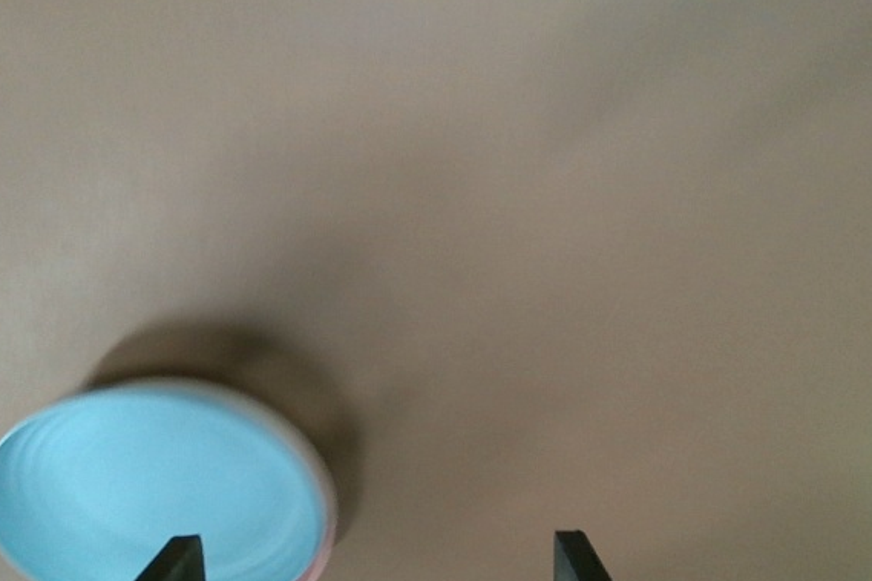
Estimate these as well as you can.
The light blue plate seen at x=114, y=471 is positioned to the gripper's left.
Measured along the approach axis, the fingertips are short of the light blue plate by 180 millimetres.
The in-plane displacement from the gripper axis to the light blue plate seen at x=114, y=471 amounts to 169 millimetres to the left and 48 millimetres down.
